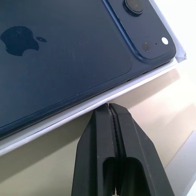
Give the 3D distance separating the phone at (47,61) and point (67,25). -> 2.6 cm
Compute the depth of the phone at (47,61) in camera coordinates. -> 8.0 cm
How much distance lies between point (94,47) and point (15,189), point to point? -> 8.7 cm
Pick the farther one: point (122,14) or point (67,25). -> point (122,14)
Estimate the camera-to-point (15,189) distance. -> 8.1 cm
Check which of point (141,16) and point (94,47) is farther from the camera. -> point (141,16)
